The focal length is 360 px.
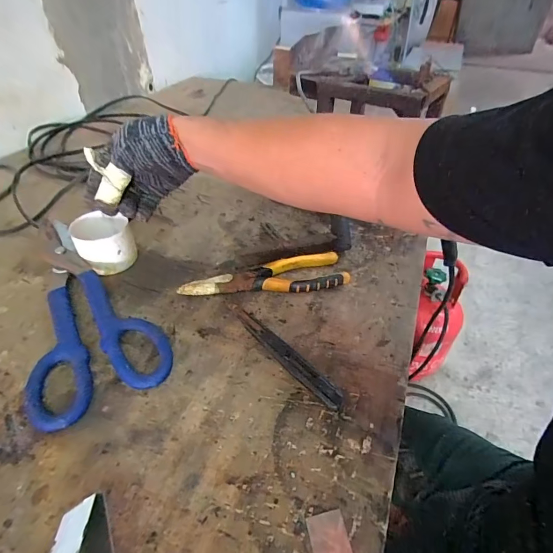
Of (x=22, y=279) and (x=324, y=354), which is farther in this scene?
(x=22, y=279)

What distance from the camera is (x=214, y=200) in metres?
0.568

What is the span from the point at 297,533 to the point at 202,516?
0.066m

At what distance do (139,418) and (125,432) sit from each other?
0.015 meters

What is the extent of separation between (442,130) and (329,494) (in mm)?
279

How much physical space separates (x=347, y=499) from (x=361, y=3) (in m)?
2.335

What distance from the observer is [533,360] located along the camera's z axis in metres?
1.280

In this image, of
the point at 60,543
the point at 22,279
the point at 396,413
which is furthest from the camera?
the point at 22,279

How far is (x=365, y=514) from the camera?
10.10 inches

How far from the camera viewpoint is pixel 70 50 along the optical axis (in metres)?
0.783

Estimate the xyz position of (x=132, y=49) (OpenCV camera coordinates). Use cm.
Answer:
(-37.0, -58.2, 93.6)

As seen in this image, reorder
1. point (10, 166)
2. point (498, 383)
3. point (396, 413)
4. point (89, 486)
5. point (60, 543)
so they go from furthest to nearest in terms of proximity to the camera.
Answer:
point (498, 383)
point (10, 166)
point (396, 413)
point (89, 486)
point (60, 543)

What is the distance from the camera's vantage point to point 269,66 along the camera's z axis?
4.573 ft

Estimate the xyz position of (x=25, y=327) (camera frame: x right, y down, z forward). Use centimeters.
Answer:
(-25.8, 5.2, 37.5)

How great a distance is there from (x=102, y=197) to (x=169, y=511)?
12.41 inches

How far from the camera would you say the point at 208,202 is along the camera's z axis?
22.35 inches

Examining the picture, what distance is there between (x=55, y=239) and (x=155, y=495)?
33.4 cm

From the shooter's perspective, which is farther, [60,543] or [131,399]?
[131,399]

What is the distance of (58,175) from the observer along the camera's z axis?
0.622 m

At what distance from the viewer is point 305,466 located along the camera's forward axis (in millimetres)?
280

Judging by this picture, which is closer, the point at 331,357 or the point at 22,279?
the point at 331,357

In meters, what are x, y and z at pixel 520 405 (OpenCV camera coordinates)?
(0.784, 0.414, 1.170)

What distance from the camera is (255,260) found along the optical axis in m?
0.448
